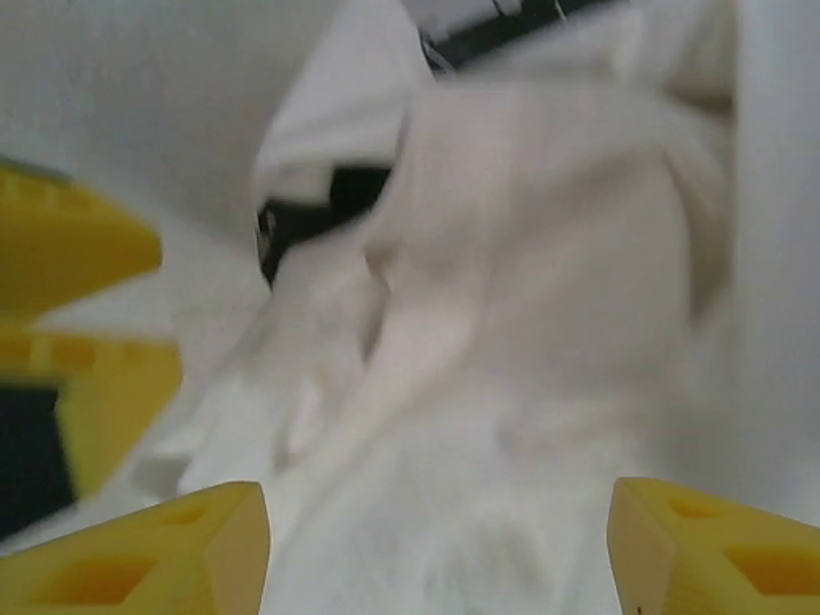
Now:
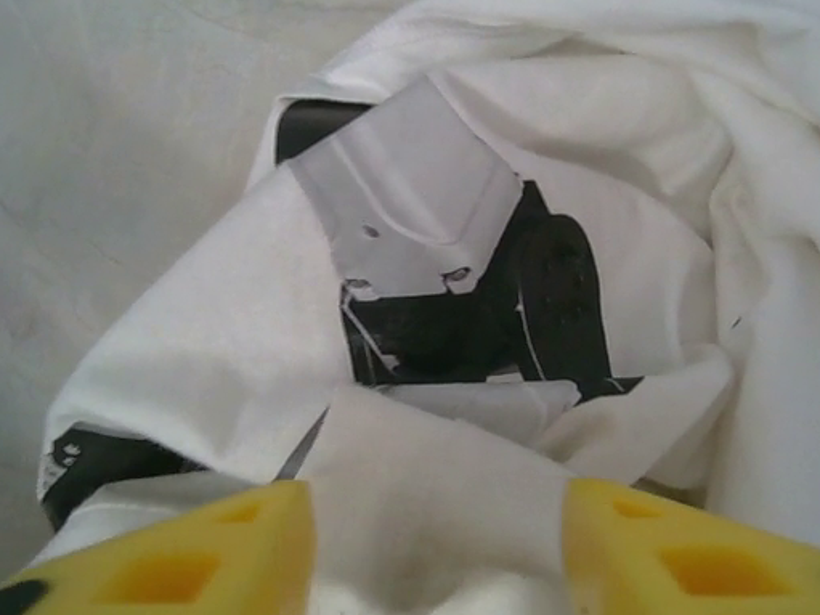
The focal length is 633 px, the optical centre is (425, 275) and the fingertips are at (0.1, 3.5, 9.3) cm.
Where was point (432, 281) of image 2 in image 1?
[484, 2]
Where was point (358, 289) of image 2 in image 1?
[431, 30]
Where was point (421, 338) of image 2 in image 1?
[484, 44]
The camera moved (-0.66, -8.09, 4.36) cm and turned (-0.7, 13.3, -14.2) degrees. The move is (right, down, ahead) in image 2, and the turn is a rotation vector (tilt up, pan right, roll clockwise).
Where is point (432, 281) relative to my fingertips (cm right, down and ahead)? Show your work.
Same point in image 1: (484, 2)
Lens distortion: small
Without the rotation = (484, 2) rotated by (0.7, -13.3, 14.2) degrees = (404, -1)
Disparity in y = -1 - 281 = -282 px
Pixels from centre = -1 - 275 = -276 px
Depth = (focal length · move down - pixels from centre · move ahead) / disparity = (633 · (-8.09) - (-276) · 4.36) / (-282) = (-5120.97 - (-1203.36)) / (-282) = -3917.61 / (-282) = 13.9 cm
Right of the camera = (x - centre x) · depth / focal length = (432 - 425) · 13.9 / 633 = 0.2 cm
Down from the camera = (y - centre y) · depth / focal length = (281 - 275) · 13.9 / 633 = 0.1 cm
Offset = (right, down, depth) - fingertips = (0.2, 0.1, 13.9) - (0.1, 3.5, 9.3) = (0.1, -3.4, 4.6) cm
Between the fingers? no
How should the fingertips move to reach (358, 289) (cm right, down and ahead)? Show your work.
Same point in image 1: (431, 30)
Lens distortion: small
Without the rotation = (431, 30) rotated by (0.7, -13.3, 14.2) degrees = (346, 8)
Disparity in y = 8 - 289 = -281 px
Pixels from centre = 8 - 275 = -267 px
Depth = (focal length · move down - pixels from centre · move ahead) / disparity = (633 · (-8.09) - (-267) · 4.36) / (-281) = (-5120.97 - (-1164.12)) / (-281) = -3956.85 / (-281) = 14.1 cm
Right of the camera = (x - centre x) · depth / focal length = (358 - 425) · 14.1 / 633 = -1.5 cm
Down from the camera = (y - centre y) · depth / focal length = (289 - 275) · 14.1 / 633 = 0.3 cm
Offset = (right, down, depth) - fingertips = (-1.5, 0.3, 14.1) - (0.1, 3.5, 9.3) = (-1.6, -3.2, 4.8) cm
Between the fingers? no
